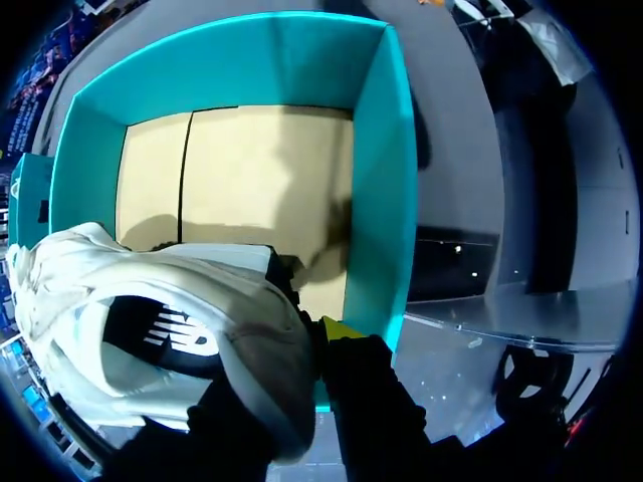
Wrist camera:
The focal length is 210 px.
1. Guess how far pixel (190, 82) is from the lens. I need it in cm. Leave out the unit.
15.8
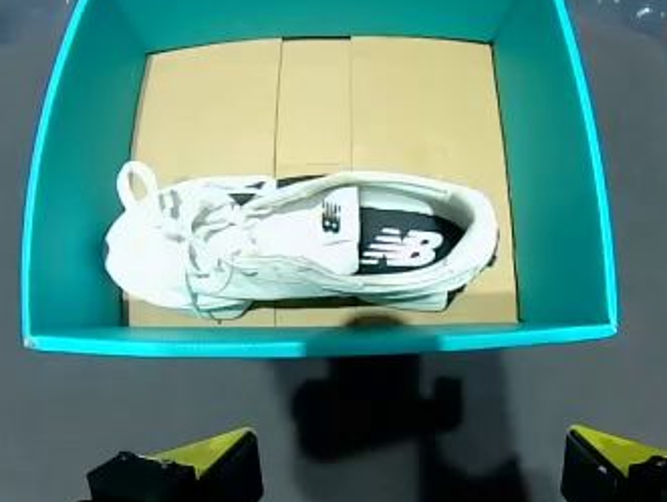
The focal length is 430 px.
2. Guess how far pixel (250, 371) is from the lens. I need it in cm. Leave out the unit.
34.5
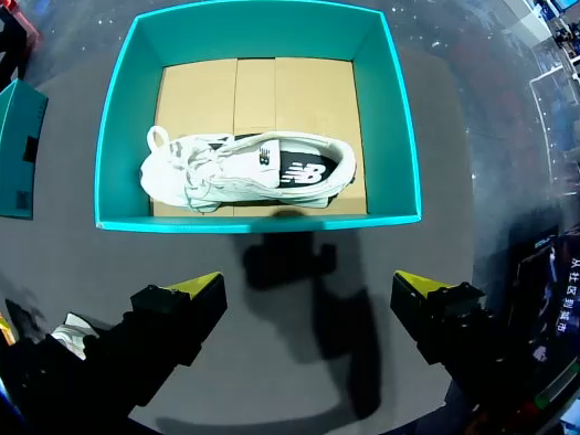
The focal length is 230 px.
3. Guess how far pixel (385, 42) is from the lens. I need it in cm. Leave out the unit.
23.2
